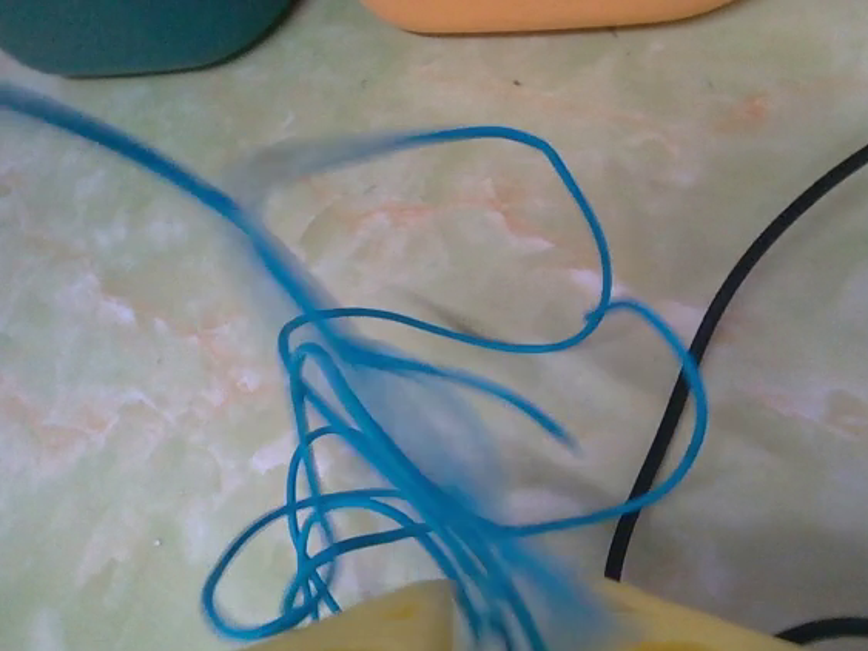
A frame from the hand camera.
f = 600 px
1. Distance the end effector must still advance to draw level with the teal bin @ (59, 37), in mm?
166
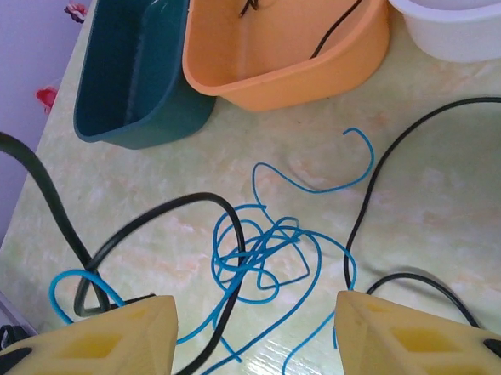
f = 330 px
2. Distance the end effector must still advance to draw level with the teal bin @ (137, 102), in mm?
344
